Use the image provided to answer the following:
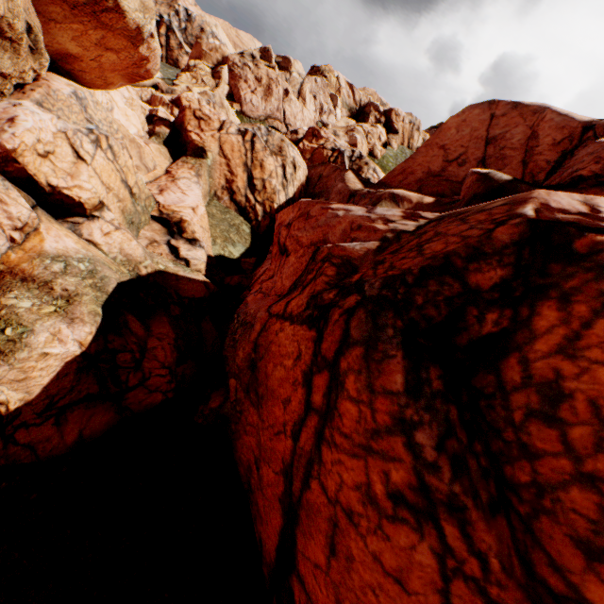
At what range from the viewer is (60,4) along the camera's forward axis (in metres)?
12.1

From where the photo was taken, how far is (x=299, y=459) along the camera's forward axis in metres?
7.14

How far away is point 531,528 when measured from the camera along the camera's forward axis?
14.0 ft

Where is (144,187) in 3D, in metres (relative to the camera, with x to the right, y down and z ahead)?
(-8.69, -6.34, 16.70)

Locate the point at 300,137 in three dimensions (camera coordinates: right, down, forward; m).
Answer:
(-0.17, -20.26, 37.16)

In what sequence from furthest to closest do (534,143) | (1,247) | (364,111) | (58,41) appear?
1. (364,111)
2. (534,143)
3. (58,41)
4. (1,247)

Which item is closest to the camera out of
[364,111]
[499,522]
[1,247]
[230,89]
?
[499,522]

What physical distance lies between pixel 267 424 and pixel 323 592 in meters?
3.91

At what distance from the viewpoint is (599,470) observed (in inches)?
156

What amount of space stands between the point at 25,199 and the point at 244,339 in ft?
30.9

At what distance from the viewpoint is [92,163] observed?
12555 millimetres

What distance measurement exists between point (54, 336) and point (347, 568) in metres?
10.2

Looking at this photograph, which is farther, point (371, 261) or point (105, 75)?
point (105, 75)

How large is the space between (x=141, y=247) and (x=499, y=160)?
27471 millimetres

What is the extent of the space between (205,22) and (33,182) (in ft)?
311

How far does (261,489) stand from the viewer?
29.5 ft

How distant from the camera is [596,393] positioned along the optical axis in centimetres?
426

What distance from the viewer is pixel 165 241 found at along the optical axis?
1725 cm

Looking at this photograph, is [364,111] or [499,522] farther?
[364,111]

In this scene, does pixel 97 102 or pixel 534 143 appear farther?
pixel 534 143

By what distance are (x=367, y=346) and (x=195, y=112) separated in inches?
1071

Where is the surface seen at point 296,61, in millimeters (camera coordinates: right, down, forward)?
(-696, -32210, 40500)

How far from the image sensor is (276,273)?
1243 cm
